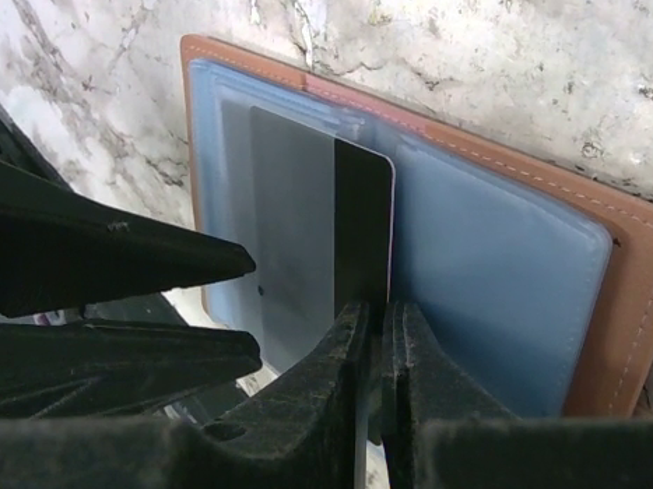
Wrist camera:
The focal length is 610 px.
[request] What distance separates the wallet located at (639, 277) from the camera? Answer in inches. Write numbers in words.
[reply] four inches
[request] From the camera, how far is the grey card located at (297, 221)? Answer in inches. Write numbers in words.
[reply] seven inches
[request] Hey, which is nearer the camera, pixel (597, 120) or pixel (0, 305)?
[reply] pixel (597, 120)
